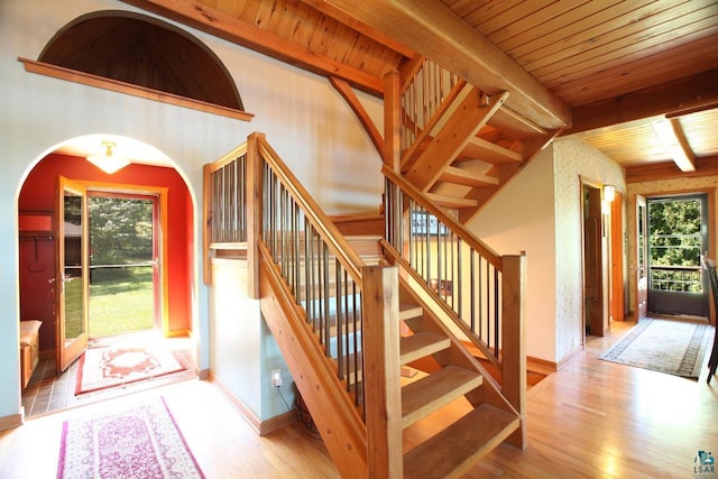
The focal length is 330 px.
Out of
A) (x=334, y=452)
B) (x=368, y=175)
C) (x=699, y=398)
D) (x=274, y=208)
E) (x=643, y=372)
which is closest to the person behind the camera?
(x=334, y=452)

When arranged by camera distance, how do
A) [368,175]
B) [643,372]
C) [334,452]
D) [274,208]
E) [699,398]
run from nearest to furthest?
[334,452]
[274,208]
[699,398]
[643,372]
[368,175]

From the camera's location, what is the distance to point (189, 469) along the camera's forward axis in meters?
1.97

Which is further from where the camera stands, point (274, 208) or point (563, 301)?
point (563, 301)

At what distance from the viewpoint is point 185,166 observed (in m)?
3.12

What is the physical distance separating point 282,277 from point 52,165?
3.81 m

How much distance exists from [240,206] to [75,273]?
277 centimetres

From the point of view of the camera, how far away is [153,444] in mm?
2195

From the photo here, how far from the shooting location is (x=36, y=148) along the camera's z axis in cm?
246

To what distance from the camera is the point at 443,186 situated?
13.9 ft

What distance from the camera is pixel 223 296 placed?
2.92 meters

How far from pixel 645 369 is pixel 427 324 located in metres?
2.62

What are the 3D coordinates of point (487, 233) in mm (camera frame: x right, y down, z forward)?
(1558, -68, 3996)

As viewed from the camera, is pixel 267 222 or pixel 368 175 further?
pixel 368 175

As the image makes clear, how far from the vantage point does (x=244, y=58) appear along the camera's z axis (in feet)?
11.7

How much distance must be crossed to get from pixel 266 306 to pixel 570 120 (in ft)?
10.5

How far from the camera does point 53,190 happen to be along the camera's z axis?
12.8 ft

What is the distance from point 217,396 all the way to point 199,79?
3.49 meters

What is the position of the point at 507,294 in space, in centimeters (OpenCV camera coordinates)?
(97, 36, 215)

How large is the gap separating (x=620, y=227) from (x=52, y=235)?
8.01 m

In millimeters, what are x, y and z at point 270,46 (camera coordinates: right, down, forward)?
(-956, -2094, 3574)

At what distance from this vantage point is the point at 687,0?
174 centimetres

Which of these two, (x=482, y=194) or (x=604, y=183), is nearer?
(x=482, y=194)
